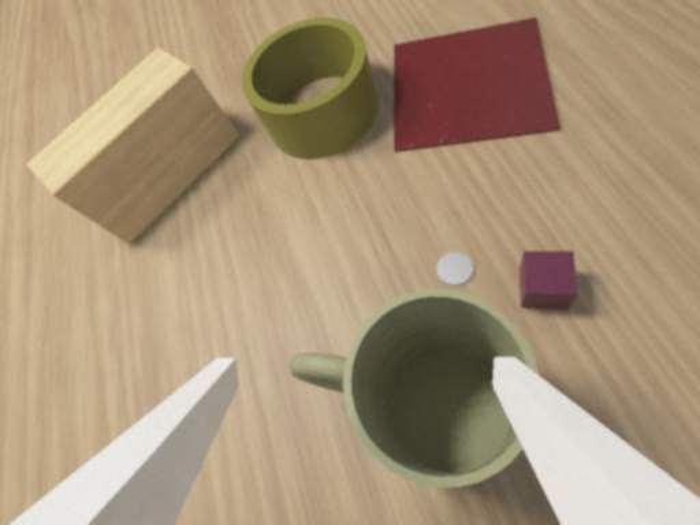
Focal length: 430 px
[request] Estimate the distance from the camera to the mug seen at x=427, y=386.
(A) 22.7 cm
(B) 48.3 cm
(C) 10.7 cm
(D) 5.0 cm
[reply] A
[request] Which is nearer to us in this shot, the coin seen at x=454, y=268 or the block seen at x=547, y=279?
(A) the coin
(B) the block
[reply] B
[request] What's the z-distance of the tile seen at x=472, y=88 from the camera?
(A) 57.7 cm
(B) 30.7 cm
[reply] B
